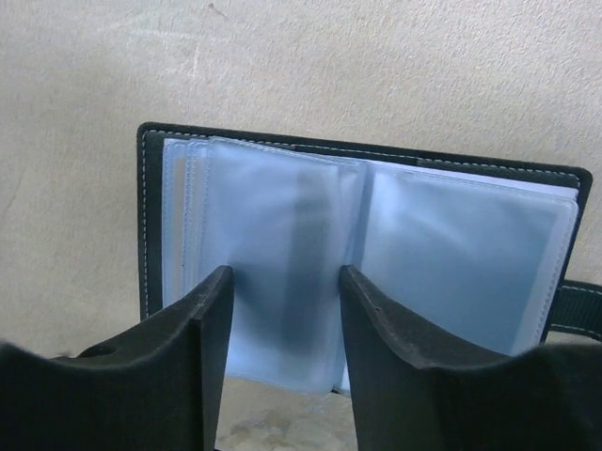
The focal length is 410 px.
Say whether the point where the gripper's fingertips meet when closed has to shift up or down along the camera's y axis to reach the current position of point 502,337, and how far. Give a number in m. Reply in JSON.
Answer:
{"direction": "down", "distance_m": 0.024}

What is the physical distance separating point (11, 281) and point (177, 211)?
9.0 cm

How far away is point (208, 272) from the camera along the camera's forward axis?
0.155 metres

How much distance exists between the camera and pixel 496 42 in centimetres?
13.5

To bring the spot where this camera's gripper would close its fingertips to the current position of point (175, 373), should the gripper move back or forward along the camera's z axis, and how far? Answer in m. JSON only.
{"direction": "back", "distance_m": 0.076}

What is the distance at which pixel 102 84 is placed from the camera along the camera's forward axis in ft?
0.490

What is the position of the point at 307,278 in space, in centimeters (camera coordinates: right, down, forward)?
(0.2, 1.9, 14.9)

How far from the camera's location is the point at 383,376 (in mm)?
82

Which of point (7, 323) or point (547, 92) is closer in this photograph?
point (547, 92)

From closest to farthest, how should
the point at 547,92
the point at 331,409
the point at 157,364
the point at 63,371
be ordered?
the point at 63,371, the point at 157,364, the point at 547,92, the point at 331,409

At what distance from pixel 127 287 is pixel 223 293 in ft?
0.228

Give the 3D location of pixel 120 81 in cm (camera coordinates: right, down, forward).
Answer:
(-6.6, -5.3, 14.9)

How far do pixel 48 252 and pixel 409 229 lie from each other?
0.148 m

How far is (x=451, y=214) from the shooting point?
0.140 meters

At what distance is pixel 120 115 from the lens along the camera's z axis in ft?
0.498

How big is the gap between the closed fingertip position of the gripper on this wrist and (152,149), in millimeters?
68

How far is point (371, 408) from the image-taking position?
9.5cm

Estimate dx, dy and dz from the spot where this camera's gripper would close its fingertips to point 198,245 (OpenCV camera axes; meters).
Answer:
(-0.034, -0.010, 0.006)

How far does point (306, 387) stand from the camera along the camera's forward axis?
0.537ft

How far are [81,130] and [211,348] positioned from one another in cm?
10.5

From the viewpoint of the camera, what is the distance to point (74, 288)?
0.174 m

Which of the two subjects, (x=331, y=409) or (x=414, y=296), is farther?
(x=331, y=409)

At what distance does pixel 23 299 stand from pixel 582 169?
0.231m

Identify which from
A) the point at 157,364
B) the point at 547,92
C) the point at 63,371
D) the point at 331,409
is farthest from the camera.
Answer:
the point at 331,409

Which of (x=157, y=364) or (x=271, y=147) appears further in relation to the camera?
(x=271, y=147)

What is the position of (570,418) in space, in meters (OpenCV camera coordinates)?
(0.022, 0.016, 0.033)

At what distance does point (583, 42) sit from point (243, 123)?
0.115 m
